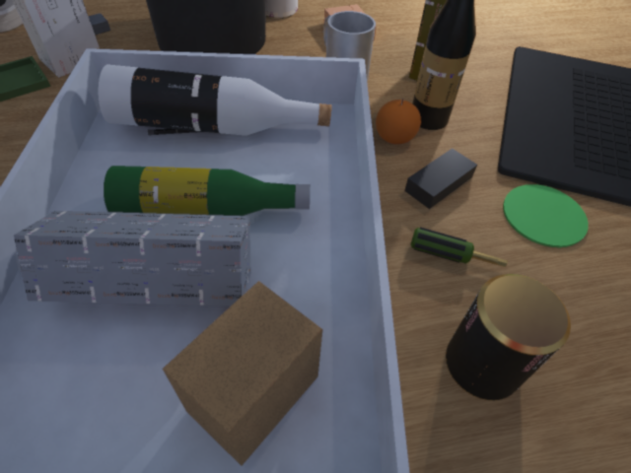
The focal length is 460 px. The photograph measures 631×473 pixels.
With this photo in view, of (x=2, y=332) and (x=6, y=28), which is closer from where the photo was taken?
(x=2, y=332)

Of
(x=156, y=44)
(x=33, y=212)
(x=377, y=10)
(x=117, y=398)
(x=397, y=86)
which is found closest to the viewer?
(x=117, y=398)

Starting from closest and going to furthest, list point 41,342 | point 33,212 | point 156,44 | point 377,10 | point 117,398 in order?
point 117,398
point 41,342
point 33,212
point 156,44
point 377,10

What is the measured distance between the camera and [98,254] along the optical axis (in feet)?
1.381

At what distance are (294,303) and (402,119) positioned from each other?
0.979 ft

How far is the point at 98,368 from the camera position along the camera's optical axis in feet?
1.430

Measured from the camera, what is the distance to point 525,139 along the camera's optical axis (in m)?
0.661

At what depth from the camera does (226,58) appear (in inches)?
25.87

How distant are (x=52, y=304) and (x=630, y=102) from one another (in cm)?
86.2

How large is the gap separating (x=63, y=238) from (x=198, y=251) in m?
0.122

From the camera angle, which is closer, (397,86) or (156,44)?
(397,86)

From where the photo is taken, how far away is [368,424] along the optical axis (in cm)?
41.2

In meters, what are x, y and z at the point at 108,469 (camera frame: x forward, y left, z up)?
(0.382, 0.173, -0.195)

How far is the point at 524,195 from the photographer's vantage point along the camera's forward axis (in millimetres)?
600

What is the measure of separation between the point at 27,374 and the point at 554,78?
33.39 inches

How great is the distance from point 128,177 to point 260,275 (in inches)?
7.28

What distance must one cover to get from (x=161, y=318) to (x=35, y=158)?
246 mm

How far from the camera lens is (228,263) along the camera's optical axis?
426mm

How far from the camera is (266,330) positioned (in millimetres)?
358

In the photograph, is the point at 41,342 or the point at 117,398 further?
the point at 41,342

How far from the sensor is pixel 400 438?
33.7 cm

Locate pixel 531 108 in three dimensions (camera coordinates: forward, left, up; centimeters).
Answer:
(70.8, -33.5, 19.8)

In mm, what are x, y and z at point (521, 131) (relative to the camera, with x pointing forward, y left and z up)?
(672, -302, 154)
